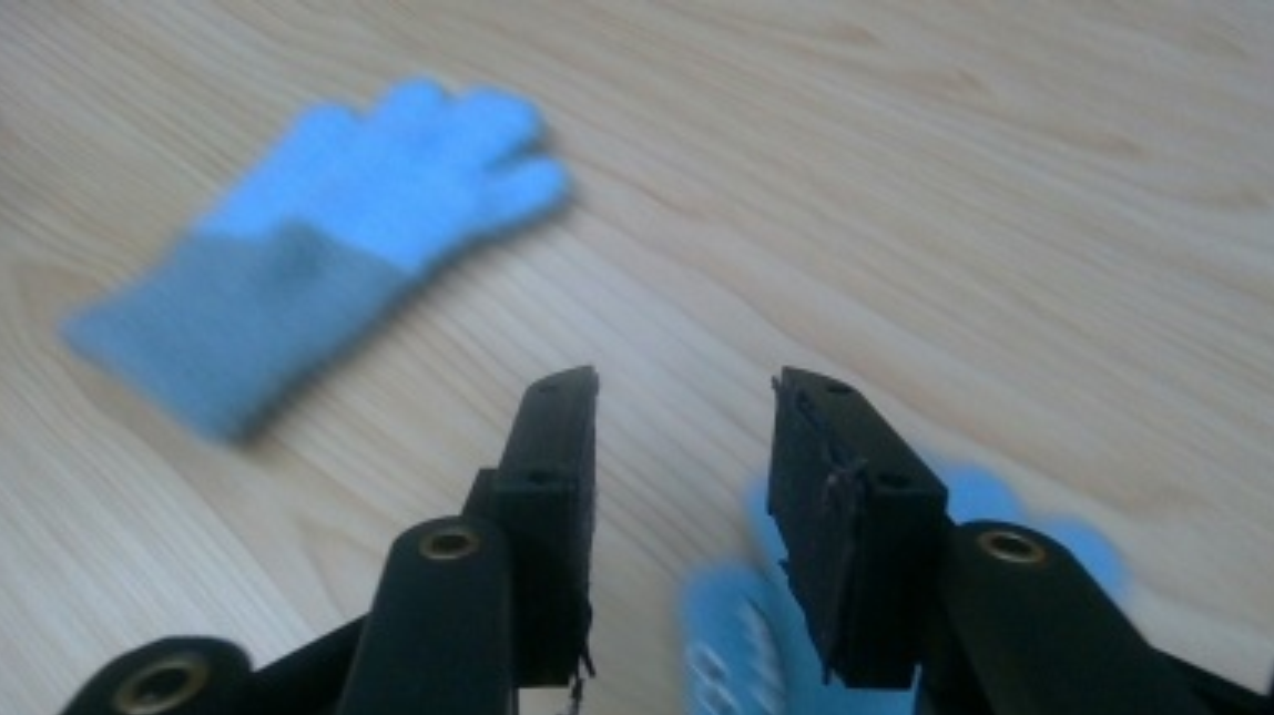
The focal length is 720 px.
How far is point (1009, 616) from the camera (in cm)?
6.2
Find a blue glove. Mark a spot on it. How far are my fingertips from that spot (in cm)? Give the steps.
Where the fingertips would meet: pixel (670, 454), depth: about 11.2 cm
Blue glove: pixel (410, 177), depth: about 20.4 cm
Forward = object depth - fingertip depth = 20.4 - 11.2 = 9.2 cm
Right of the fingertips: about -6.6 cm
Down from the fingertips: about -7.1 cm
Straight-line distance = sqrt(forward^2 + right^2 + down^2) = sqrt(9.2^2 + (-6.6)^2 + (-7.1)^2) = 13.4 cm
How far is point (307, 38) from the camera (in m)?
0.248
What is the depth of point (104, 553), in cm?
16.7
